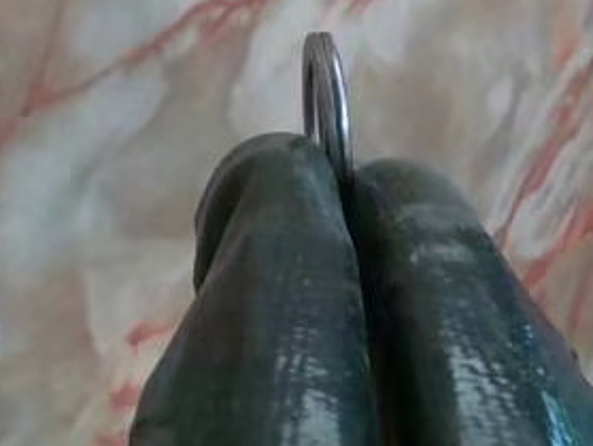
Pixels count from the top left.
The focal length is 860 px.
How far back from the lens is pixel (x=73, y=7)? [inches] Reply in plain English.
Pixel (x=73, y=7) has a depth from the camera of 7.1 in.
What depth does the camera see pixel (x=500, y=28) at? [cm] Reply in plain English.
From where the picture was taken, pixel (x=500, y=28) is about 32.6 cm away.
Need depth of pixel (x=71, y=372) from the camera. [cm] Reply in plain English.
From the lens, pixel (x=71, y=372) is about 23.5 cm away.
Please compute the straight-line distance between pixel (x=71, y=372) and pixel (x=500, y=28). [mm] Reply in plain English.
A straight line from pixel (x=71, y=372) to pixel (x=500, y=28) would be 202 mm long.
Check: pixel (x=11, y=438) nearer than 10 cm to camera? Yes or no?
no
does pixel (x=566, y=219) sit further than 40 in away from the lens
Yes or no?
no
